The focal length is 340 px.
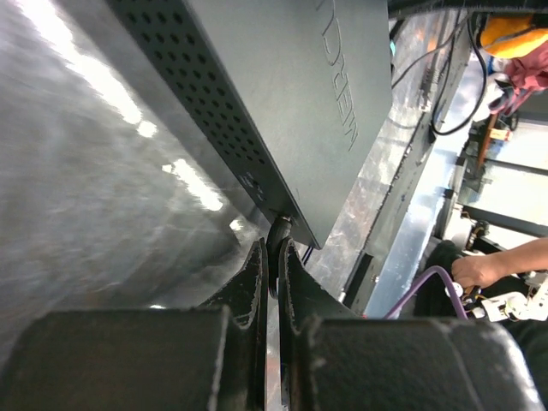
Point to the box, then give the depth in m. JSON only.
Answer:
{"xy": [325, 94], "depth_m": 0.127}

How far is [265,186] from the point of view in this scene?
0.128 m

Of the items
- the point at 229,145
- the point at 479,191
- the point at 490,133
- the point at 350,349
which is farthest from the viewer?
the point at 479,191

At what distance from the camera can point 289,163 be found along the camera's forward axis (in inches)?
4.60

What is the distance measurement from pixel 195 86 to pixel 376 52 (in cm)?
10.7

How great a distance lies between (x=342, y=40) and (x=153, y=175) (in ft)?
0.285

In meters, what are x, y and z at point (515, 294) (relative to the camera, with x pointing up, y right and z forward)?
(-0.209, 0.563, 0.792)

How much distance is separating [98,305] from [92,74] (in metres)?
0.063

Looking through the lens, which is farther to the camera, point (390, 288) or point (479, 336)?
point (390, 288)

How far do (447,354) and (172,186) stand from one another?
0.307 ft

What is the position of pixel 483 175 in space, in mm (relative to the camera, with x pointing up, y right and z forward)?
(388, 2509, 4084)

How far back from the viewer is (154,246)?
109mm

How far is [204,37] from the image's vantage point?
2.87 inches

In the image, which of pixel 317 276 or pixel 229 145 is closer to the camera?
pixel 229 145

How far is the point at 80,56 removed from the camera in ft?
0.243

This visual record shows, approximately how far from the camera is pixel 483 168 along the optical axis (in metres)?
4.006

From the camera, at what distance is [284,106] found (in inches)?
4.14

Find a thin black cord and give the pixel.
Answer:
(279,233)

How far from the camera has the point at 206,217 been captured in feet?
0.414
